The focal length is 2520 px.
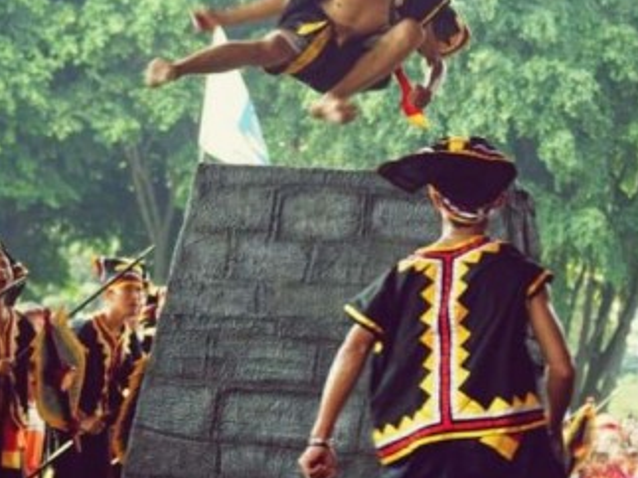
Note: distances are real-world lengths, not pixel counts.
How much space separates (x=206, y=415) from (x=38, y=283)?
34311mm

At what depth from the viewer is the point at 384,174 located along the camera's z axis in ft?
27.9

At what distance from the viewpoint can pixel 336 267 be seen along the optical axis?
35.2 ft

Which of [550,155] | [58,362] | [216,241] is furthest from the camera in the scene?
[550,155]

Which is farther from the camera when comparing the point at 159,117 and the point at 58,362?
the point at 159,117

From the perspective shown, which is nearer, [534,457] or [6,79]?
[534,457]

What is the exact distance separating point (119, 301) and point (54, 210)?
1181 inches

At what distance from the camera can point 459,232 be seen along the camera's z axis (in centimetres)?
832

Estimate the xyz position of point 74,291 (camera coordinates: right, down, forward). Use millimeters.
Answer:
(-4556, 974, 46810)

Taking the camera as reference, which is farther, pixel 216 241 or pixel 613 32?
pixel 613 32

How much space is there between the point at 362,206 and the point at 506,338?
2.82m

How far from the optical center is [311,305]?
1066 cm

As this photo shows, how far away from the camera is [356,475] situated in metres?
10.4

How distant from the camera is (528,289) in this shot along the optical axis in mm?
8097

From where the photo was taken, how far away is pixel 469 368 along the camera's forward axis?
8.00 meters

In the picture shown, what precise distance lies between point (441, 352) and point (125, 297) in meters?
5.62

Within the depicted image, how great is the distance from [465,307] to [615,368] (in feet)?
130

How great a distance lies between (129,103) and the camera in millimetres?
41216

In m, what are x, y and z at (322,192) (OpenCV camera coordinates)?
(0.02, -0.20, 10.87)

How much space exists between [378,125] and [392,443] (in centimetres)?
2952

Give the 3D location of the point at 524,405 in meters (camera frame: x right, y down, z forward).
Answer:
(0.65, 0.53, 7.99)

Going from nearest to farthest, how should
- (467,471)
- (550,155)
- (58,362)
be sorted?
(467,471)
(58,362)
(550,155)

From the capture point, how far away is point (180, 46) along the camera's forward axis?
40.7 metres
